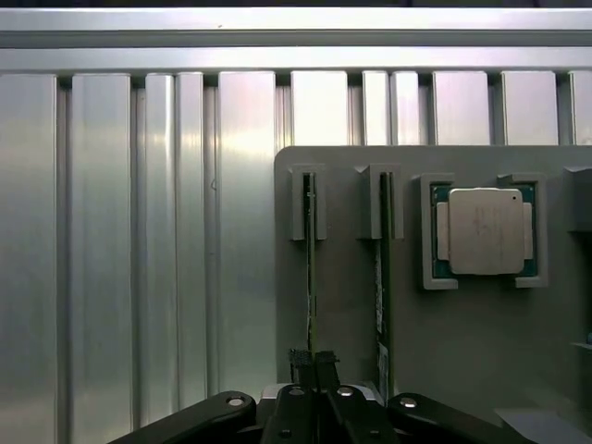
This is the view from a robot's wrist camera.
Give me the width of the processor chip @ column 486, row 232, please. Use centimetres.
5 cm.
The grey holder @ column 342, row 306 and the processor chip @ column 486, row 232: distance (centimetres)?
8 cm.
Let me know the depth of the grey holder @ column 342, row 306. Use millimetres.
187 mm.
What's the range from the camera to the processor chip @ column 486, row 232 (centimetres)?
18 cm.
